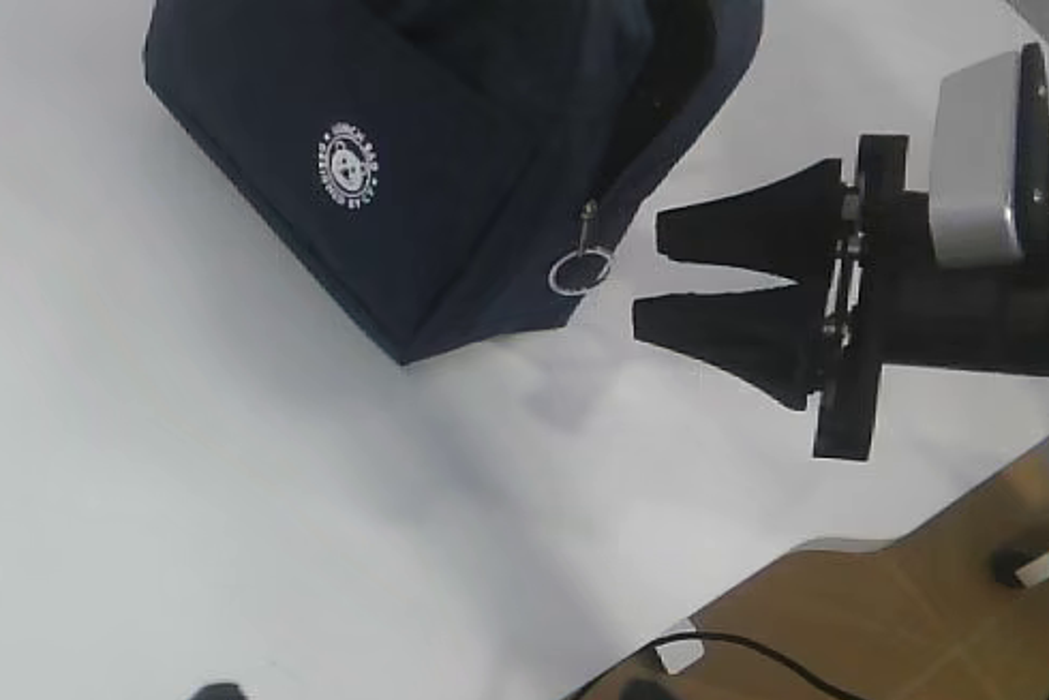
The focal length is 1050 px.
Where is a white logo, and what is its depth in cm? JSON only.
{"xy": [350, 161], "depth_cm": 43.6}
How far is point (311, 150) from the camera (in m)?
0.45
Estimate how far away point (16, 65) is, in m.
0.52
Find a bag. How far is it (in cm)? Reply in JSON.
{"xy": [452, 159], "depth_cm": 40.5}
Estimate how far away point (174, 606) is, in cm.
42.6
